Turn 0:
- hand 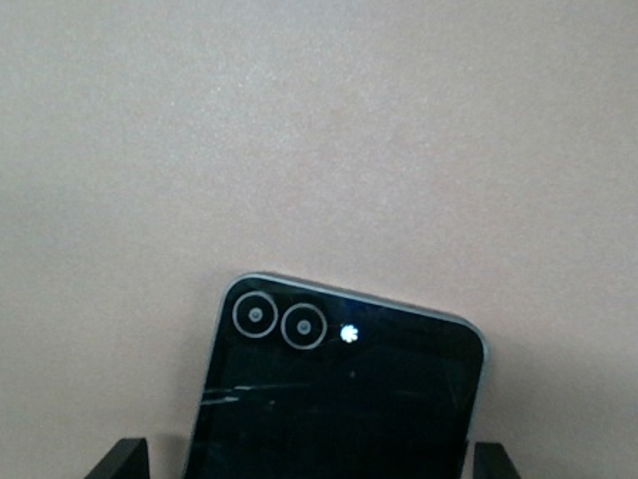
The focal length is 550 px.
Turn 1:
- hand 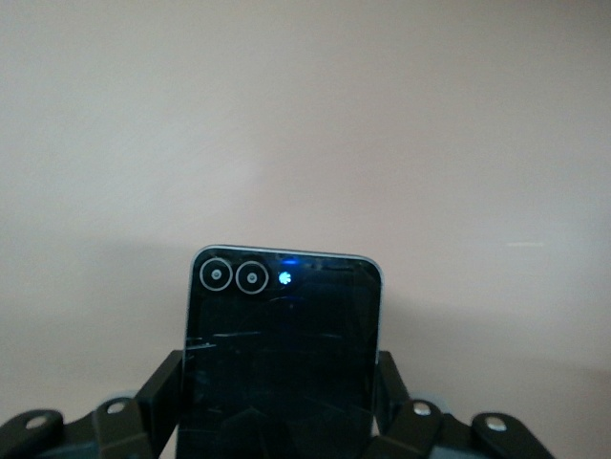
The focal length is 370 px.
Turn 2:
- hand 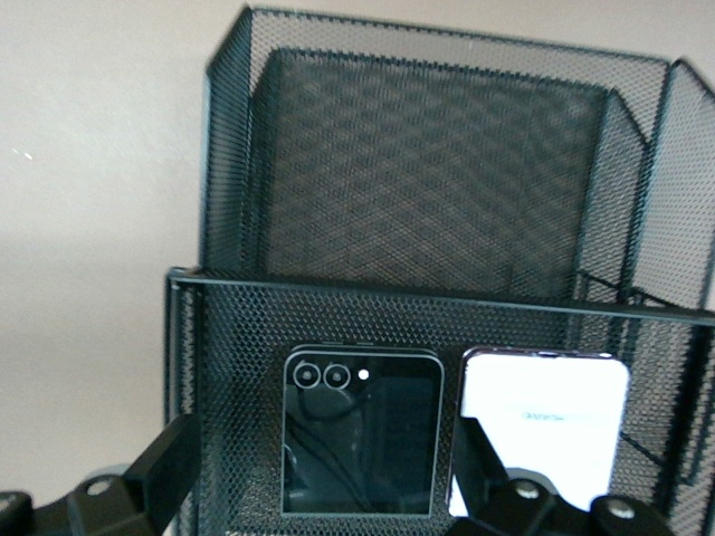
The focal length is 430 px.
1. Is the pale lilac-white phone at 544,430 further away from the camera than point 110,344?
No.
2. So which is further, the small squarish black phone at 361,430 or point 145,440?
Point 145,440.
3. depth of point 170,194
315 mm.
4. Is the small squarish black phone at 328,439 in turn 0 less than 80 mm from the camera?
No.
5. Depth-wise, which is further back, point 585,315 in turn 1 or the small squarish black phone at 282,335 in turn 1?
Point 585,315 in turn 1.
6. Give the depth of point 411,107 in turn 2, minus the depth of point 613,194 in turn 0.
154 mm.
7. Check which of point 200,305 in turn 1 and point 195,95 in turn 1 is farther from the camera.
Point 195,95 in turn 1.
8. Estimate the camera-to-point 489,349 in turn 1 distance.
249 mm.
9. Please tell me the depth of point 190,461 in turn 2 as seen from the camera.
141 mm.
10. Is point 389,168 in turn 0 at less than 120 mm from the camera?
No.
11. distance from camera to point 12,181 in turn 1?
223 mm.
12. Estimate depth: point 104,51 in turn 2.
298 mm.
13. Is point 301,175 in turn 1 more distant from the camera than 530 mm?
No.
